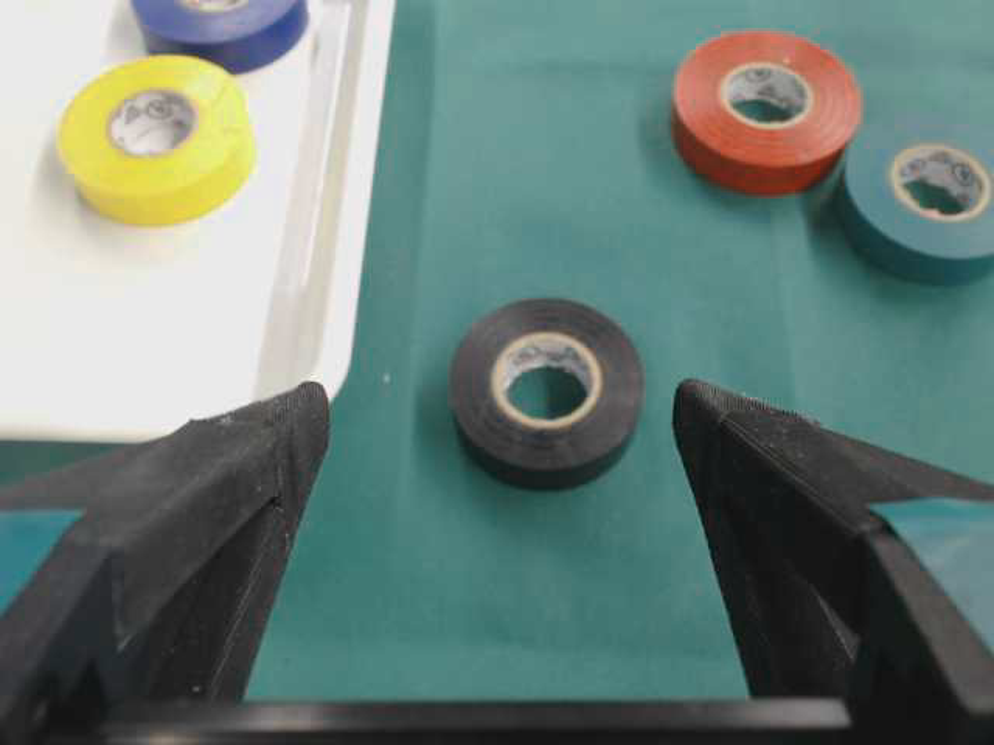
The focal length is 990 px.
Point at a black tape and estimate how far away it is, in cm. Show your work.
Position in the image: (530, 453)
Edges: (449, 394), (643, 394)
Apparent size = 643 − 449 = 194 px
True size ≈ 6.5 cm
Distance = focal length × true size ÷ apparent size = 990 × 6.5 ÷ 194 = 33.2 cm
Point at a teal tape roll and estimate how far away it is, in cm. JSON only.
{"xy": [912, 200], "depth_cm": 37.0}
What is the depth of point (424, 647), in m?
0.31
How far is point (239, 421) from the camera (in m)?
0.14
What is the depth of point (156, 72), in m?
0.40
